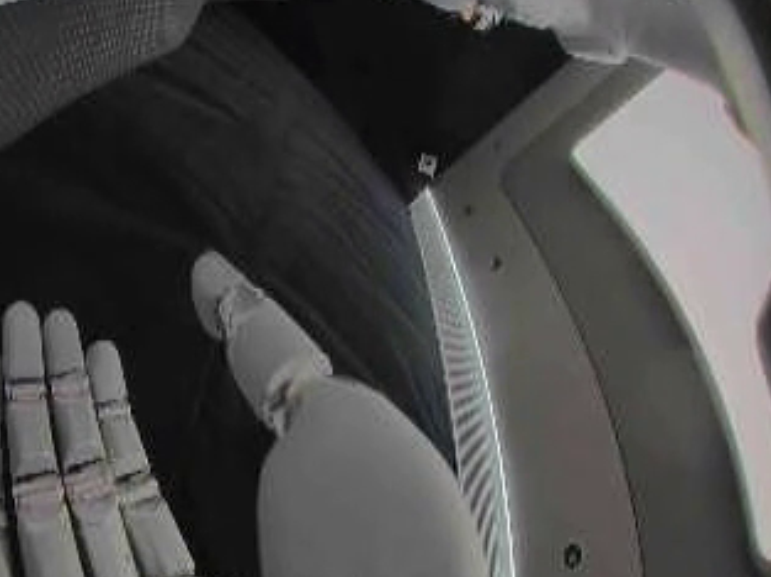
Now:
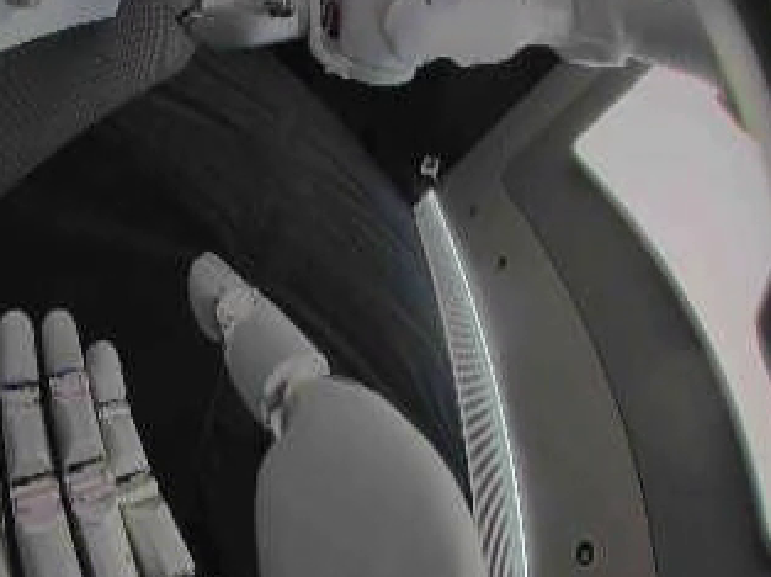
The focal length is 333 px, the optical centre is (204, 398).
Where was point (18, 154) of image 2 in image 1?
[1, 121]
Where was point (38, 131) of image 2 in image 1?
[22, 99]
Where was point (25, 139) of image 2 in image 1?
[9, 106]
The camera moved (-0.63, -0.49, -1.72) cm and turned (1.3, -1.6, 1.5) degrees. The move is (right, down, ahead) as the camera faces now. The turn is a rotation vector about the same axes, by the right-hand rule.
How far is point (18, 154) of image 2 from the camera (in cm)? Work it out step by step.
Match in image 1: (1, 121)
Lens distortion: too large to triangulate
Estimated depth ~ 26.4 cm
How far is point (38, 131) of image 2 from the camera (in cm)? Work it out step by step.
Match in image 1: (22, 99)
Lens distortion: too large to triangulate
Estimated depth ~ 27.4 cm
